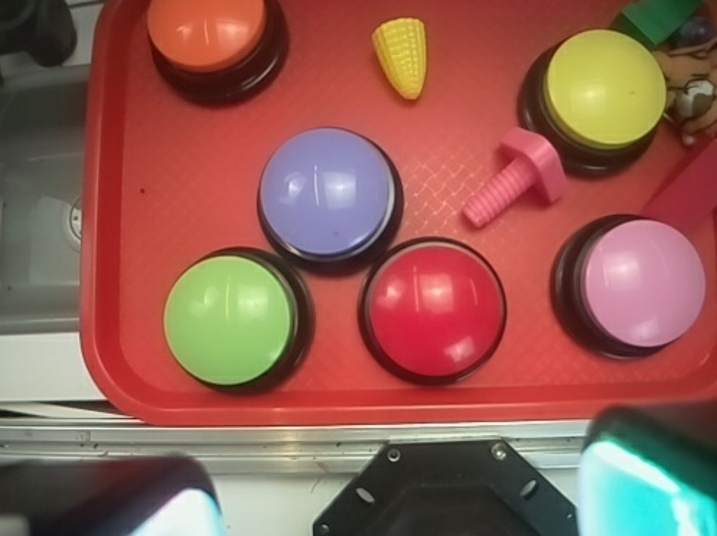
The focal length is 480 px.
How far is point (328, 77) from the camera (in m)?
0.300
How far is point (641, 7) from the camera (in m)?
0.282
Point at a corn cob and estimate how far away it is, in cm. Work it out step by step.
Location: (401, 56)
Endpoints: (398, 19), (398, 94)
Apparent size = 94 − 19 = 75 px
Physical size ≈ 4.1 cm
Distance = focal length × physical size / apparent size = 480 × 4.1 / 75 = 26.2 cm
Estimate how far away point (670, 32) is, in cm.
28.0
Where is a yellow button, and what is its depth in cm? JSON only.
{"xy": [603, 88], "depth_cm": 26.3}
